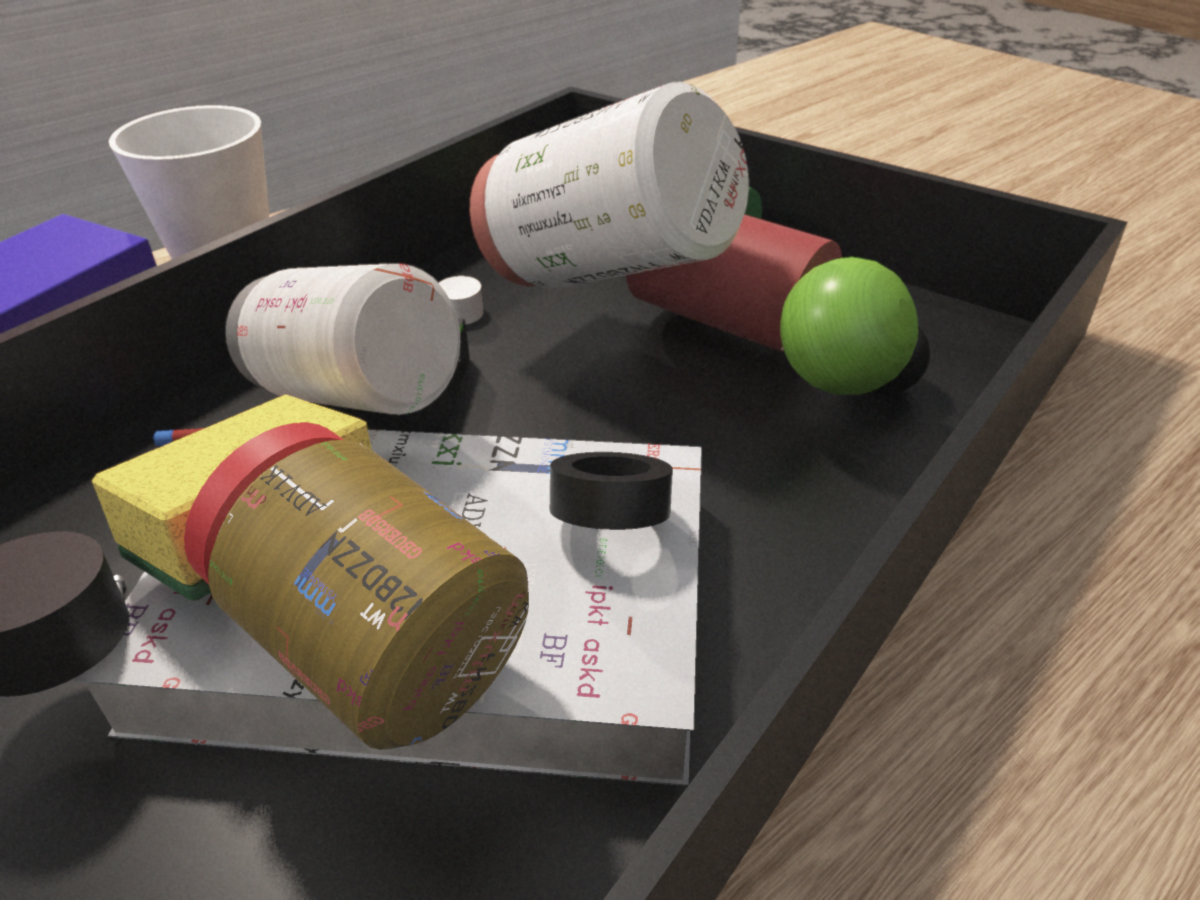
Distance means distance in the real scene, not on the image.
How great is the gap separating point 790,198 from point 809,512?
0.277m

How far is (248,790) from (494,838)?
0.093 meters

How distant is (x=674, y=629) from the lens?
34.1cm

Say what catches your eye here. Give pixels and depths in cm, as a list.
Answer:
- cup (197, 182): 56.9 cm

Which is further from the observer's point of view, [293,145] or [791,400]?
[293,145]

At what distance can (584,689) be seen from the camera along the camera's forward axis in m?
0.321

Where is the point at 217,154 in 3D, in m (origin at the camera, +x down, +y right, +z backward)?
(-0.182, -0.235, -0.564)

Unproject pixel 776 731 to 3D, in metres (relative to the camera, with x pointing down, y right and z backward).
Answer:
(0.085, 0.054, -0.278)

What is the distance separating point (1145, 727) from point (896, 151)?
569 millimetres

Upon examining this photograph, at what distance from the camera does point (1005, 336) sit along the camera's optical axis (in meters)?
0.555

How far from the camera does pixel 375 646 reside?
0.258m

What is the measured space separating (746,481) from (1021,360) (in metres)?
0.136

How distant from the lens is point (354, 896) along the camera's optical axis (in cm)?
30.2

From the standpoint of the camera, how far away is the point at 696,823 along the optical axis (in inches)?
9.61

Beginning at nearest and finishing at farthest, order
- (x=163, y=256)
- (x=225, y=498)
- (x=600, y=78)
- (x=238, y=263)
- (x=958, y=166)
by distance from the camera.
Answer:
(x=225, y=498) < (x=238, y=263) < (x=163, y=256) < (x=958, y=166) < (x=600, y=78)

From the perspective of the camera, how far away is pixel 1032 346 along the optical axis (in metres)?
0.417

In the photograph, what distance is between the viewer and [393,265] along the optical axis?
0.387 m

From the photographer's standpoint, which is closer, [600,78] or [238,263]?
[238,263]
